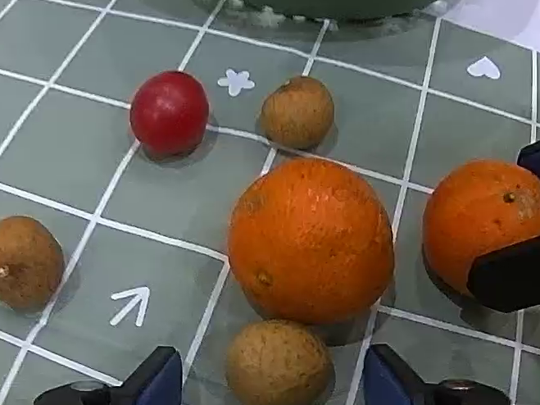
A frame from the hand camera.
[request] Is the red cherry tomato seen at (170, 108) closest to the left or right edge of the photo?
[reply] left
[request] Which side of the red cherry tomato seen at (170, 108), right or left from the camera's view, is nearer to the mandarin seen at (310, 252) for a hand to reach in?
[reply] right
[request] Moving your eyes downward from the top of the picture, which do you hit first: the mandarin seen at (310, 252) or the red cherry tomato seen at (170, 108)?
[reply] the red cherry tomato
